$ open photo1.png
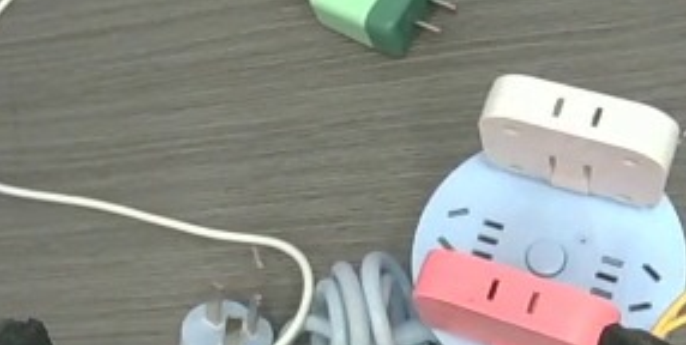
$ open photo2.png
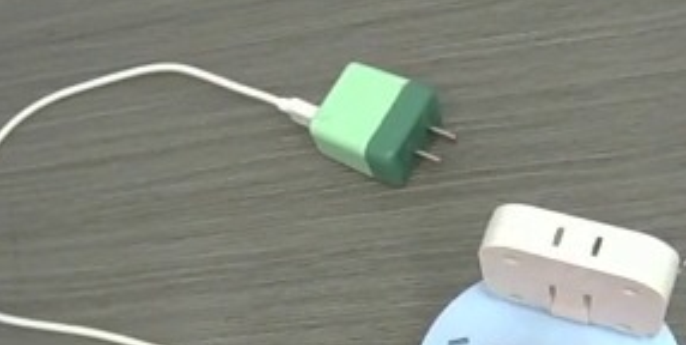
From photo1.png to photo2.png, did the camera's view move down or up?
up
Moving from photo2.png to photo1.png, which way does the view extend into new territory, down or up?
down
